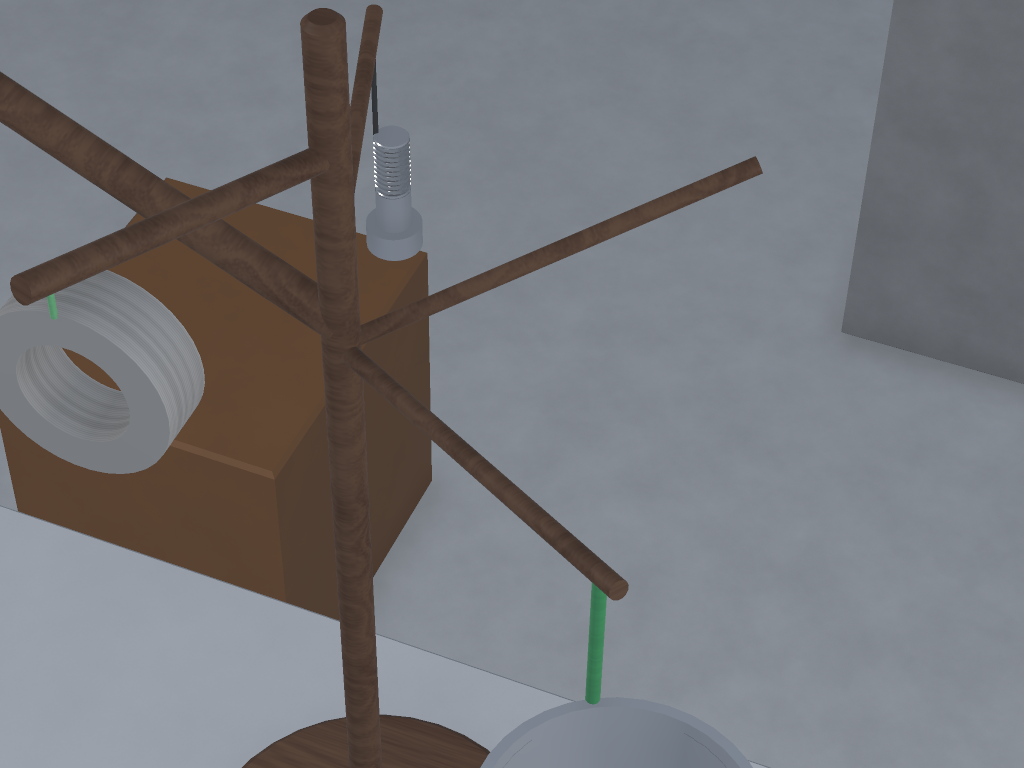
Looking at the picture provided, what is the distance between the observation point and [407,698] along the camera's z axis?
35.55 inches

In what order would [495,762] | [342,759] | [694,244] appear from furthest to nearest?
[694,244], [342,759], [495,762]

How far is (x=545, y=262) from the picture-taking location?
64.6 centimetres

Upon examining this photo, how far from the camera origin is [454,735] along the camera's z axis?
2.864ft

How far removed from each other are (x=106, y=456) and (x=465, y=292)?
0.125 meters

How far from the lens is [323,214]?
0.611 metres

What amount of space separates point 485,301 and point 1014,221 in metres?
0.554

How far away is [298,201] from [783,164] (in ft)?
1.783

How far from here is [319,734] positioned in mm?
873

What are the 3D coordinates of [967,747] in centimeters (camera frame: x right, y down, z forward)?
(39.6, 31.6, 195.8)

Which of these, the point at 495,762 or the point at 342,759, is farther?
the point at 342,759

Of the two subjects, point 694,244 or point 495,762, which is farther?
point 694,244

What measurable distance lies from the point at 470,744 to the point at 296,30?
192.3 cm

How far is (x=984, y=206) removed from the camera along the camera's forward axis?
84.51 inches

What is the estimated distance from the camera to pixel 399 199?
2.379 ft

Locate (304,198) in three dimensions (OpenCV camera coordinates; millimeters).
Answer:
(-228, -204, 2472)

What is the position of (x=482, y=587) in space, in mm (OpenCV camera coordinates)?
(-27, 188, 2080)

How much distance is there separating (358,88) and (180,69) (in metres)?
2.019

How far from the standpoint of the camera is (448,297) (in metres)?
0.648

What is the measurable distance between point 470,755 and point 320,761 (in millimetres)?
58

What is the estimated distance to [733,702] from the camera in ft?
6.528

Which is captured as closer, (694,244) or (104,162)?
(104,162)

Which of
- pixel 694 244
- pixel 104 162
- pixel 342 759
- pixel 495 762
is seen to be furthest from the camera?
pixel 694 244
